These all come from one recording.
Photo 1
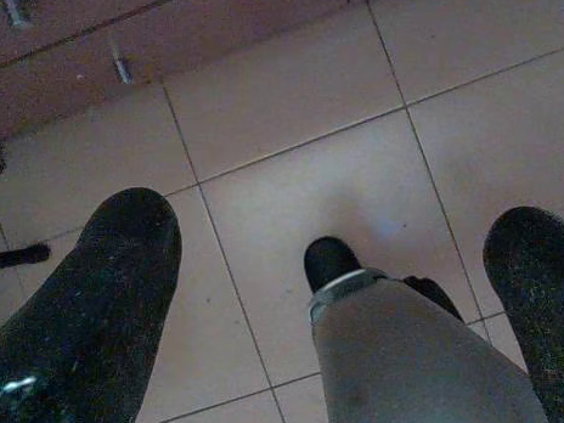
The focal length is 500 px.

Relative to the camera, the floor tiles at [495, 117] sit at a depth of 609 millimeters.
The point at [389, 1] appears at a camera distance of 615 millimeters.
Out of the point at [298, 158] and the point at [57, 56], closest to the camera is the point at [57, 56].
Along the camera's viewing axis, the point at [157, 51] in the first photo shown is 524 millimeters out.
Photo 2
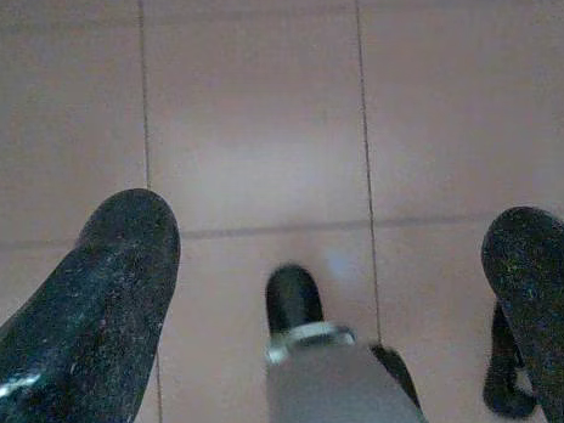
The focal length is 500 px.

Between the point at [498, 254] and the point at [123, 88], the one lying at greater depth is the point at [123, 88].
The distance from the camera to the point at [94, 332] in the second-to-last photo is 65 millimeters.
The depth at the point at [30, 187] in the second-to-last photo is 688 millimeters.
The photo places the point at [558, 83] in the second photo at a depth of 643 millimeters.
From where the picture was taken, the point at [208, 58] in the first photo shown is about 601 millimeters away.
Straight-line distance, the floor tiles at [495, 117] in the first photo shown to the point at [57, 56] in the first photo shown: 502 millimeters.
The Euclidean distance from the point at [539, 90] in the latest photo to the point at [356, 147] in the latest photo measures 260 millimeters.
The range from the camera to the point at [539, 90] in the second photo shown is 644 millimeters.
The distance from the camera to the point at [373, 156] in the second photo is 653 millimeters.
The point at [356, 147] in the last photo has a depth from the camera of 654 millimeters.
